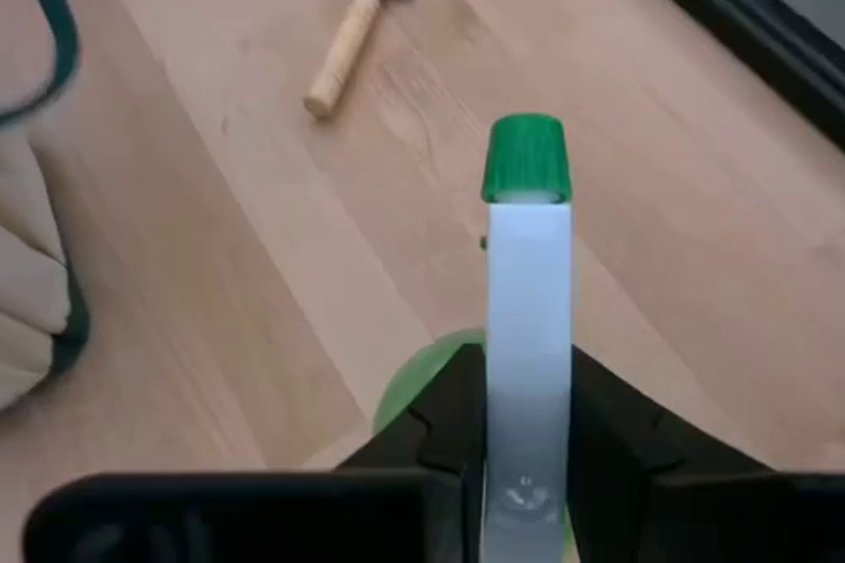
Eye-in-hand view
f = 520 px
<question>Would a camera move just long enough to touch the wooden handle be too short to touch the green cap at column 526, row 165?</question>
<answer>no</answer>
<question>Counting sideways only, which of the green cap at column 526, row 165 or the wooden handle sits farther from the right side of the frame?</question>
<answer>the wooden handle</answer>
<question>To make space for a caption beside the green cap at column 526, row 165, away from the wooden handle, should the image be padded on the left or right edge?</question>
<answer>right</answer>
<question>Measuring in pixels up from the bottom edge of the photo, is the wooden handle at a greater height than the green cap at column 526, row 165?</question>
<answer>yes</answer>
